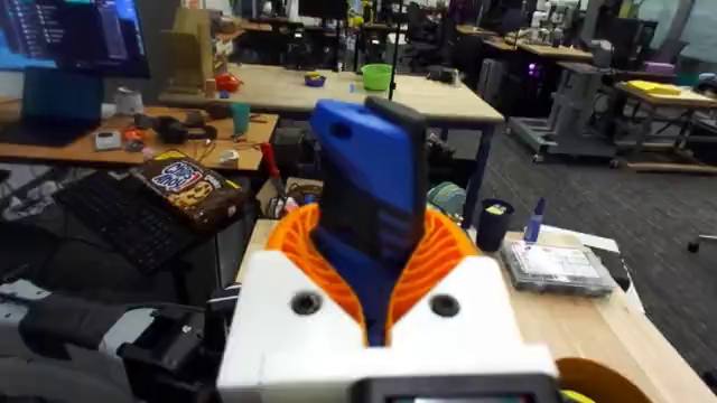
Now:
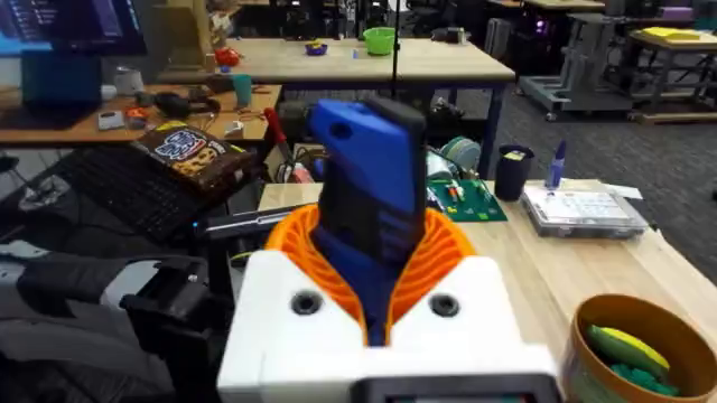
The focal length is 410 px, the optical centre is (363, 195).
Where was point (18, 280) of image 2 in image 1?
[20, 322]
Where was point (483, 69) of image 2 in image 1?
[474, 111]
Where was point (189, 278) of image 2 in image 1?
[183, 329]
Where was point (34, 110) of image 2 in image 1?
[32, 125]
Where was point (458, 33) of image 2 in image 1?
[452, 74]
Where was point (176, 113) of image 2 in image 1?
[173, 139]
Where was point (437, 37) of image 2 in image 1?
[432, 76]
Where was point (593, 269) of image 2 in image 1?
[563, 326]
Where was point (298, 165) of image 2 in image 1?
[290, 199]
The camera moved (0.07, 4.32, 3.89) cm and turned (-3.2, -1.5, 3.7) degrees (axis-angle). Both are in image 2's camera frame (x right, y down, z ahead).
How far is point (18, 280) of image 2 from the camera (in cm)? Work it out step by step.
In image 1: (20, 322)
Lens distortion: small
Without the rotation = (20, 322) rotated by (3.2, 1.5, -3.7) degrees = (51, 316)
Disparity in y = 316 - 280 = 36 px
Pixels from centre = 316 - 195 = 121 px
Depth = (focal length × move down - pixels from centre × move ahead) / disparity = (410 × 4.32 - 121 × 3.89) / 36 = (1771.2 - 470.69) / 36 = 1300.51 / 36 = 36.1 cm
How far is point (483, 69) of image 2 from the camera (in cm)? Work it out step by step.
In image 1: (474, 111)
Lens distortion: small
Without the rotation = (474, 111) rotated by (3.2, 1.5, -3.7) degrees = (481, 79)
Disparity in y = 79 - 69 = 10 px
Pixels from centre = 79 - 195 = -116 px
Depth = (focal length × move down - pixels from centre × move ahead) / disparity = (410 × 4.32 - (-116) × 3.89) / 10 = (1771.2 - (-451.24)) / 10 = 2222.44 / 10 = 222.2 cm
